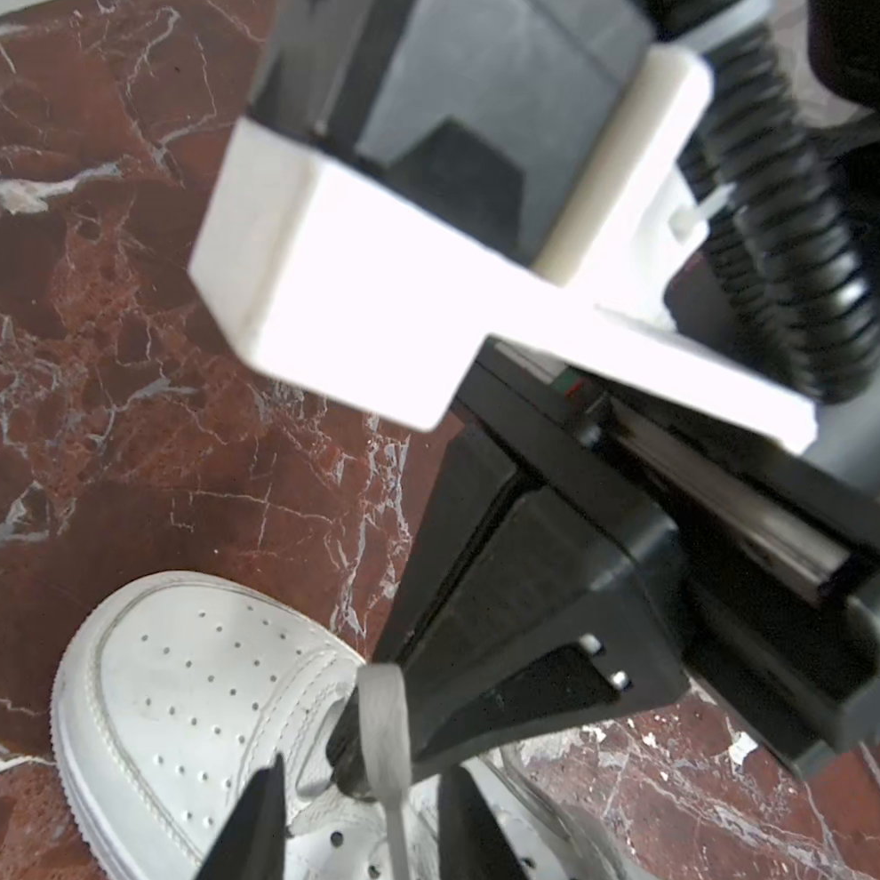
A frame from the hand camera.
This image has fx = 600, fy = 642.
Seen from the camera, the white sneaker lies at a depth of 18.3 centimetres.
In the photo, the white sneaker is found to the left of the gripper.
